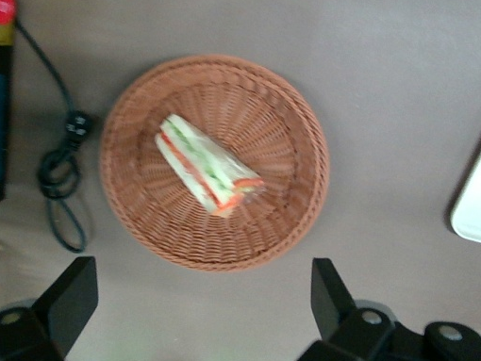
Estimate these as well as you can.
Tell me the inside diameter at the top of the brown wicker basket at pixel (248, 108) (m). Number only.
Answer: 0.279
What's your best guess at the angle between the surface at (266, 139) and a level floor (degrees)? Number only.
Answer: 5
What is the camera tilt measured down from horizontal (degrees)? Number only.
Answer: 69
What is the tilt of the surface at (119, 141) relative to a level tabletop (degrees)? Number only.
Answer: 58
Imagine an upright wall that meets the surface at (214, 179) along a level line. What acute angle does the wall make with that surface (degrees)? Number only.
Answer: 47
